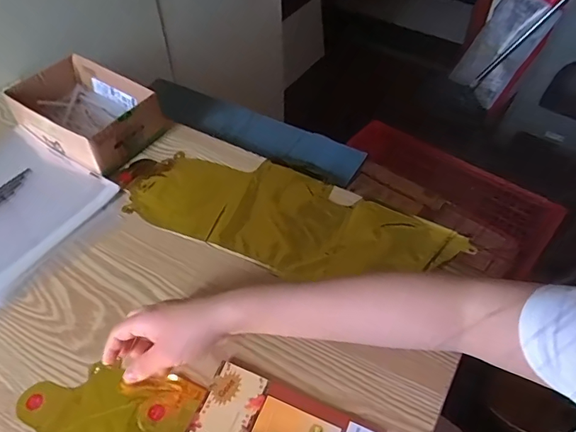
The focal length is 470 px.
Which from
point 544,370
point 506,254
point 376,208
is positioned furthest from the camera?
point 506,254

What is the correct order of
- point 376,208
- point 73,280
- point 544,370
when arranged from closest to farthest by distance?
point 544,370
point 73,280
point 376,208

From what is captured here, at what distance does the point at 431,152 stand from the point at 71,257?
84.3 centimetres

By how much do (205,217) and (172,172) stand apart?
0.098 metres

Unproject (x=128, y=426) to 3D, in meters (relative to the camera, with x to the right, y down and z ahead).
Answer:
(-0.146, 0.193, 0.427)

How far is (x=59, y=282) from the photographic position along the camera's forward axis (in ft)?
1.747

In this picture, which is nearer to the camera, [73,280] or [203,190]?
[73,280]

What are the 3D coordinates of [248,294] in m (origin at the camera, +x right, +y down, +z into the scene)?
(-0.034, 0.067, 0.399)

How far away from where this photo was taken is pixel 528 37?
6.984ft

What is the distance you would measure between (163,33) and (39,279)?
2.382ft

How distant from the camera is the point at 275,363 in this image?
469 millimetres

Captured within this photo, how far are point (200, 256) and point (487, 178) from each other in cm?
77.5

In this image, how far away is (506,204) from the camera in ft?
3.555

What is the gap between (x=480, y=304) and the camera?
389 mm

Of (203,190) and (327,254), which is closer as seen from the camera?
(327,254)

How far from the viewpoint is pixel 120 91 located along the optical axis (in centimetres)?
70.1

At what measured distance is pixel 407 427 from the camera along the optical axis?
429mm

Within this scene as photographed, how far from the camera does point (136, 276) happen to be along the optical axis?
53.9cm

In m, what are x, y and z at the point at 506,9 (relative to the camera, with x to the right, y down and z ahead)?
(0.937, -0.887, 2.009)

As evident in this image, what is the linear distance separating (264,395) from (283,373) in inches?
1.17

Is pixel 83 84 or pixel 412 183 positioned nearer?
pixel 83 84

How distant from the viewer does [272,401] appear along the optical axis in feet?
1.444

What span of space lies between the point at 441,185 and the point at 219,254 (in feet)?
2.476
